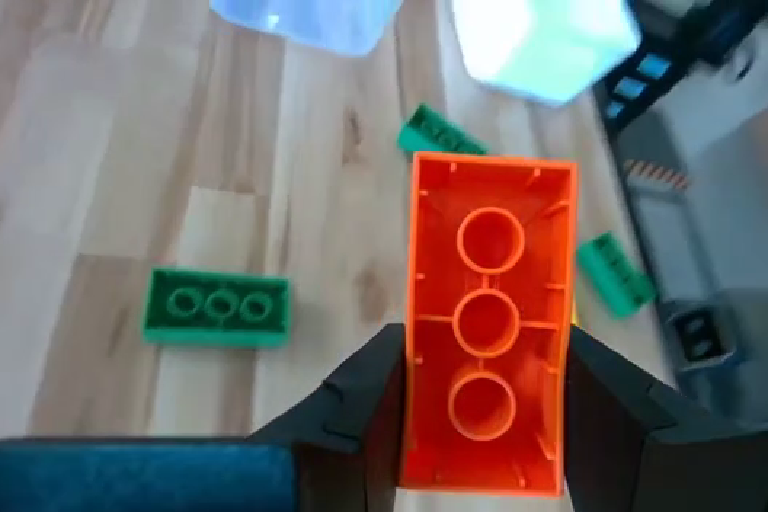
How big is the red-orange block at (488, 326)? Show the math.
True span ≈ 6.7 cm
Opposite edges: (481, 490), (496, 157)
Apparent span = √((496 − 481)² + (490 − 157)²) = 333 px
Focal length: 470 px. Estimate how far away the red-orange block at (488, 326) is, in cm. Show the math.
Depth = focal length × true span ÷ apparent span = 470 × 6.7 ÷ 333 = 9.5 cm
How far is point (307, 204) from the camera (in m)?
0.294
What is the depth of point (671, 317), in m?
0.383
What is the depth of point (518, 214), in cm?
10.6
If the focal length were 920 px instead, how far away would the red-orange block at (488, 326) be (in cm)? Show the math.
Depth = focal length × true span ÷ apparent span = 920 × 6.7 ÷ 333 = 18.5 cm
